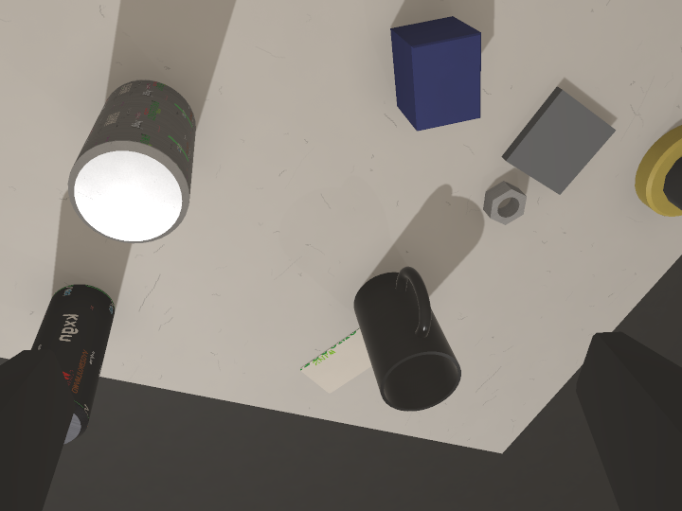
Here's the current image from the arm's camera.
Relative to the camera, is the can near (136,165) nearer than the mug near (404,340)?
(A) No
(B) Yes
B
Measure how far the point at (608,502) and the tile near (558,141) are from each other.
(A) 1.58 metres
(B) 2.48 metres
B
From the camera, how far is the card near (339,362)?
(A) 1.88 metres
(B) 0.33 metres
(C) 0.59 metres
(D) 1.05 metres
C
Tell me which of the nut near (508,210) and the block near (438,72) sits nearer to the lens.
(A) the block
(B) the nut
A
Distance of the tile near (558,141) from the lens?
(A) 0.93 metres
(B) 0.48 metres
(C) 1.79 metres
(D) 3.46 metres
B
